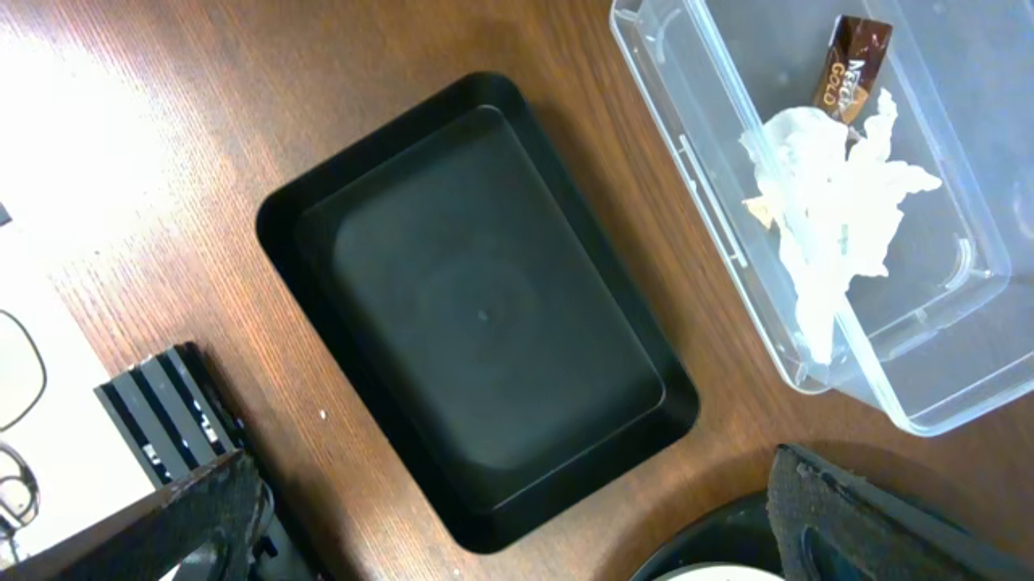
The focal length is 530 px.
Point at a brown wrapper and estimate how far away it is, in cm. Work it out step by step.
Location: (852, 73)
Edges: (824, 61), (877, 77)
Apparent size = √((877 - 824)² + (77 - 61)²) = 55 px
Actual size ≈ 3.5 cm
Depth = focal length · actual size / apparent size = 530 · 3.5 / 55 = 33.7 cm
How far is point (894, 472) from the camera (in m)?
0.399
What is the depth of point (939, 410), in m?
0.294
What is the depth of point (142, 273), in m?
0.349
